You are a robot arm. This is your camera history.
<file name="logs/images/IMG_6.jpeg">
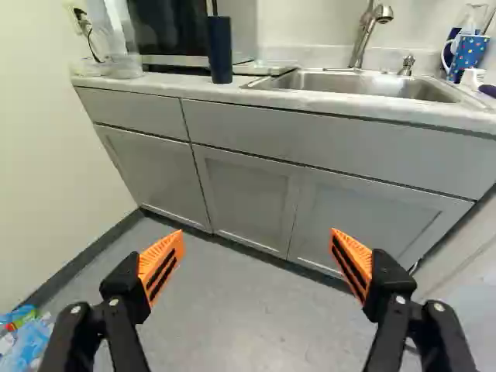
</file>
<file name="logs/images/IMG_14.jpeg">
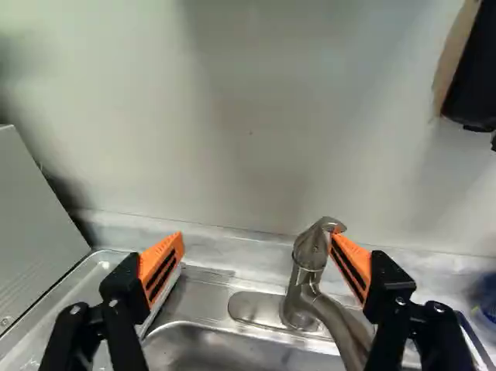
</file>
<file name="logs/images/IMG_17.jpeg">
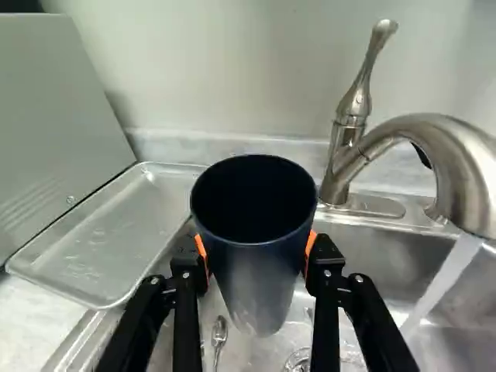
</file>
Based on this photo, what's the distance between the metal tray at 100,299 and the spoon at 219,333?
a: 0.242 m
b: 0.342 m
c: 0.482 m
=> a
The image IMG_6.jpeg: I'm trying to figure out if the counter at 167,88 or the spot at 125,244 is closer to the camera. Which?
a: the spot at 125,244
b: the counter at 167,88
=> b
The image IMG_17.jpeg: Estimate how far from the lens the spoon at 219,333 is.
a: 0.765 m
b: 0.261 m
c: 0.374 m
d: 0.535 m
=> c
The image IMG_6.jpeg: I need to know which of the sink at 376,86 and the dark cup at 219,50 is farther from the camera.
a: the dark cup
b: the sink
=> b
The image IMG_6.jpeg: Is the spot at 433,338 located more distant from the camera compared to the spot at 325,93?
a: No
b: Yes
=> a
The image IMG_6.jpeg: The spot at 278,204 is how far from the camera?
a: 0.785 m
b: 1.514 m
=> a
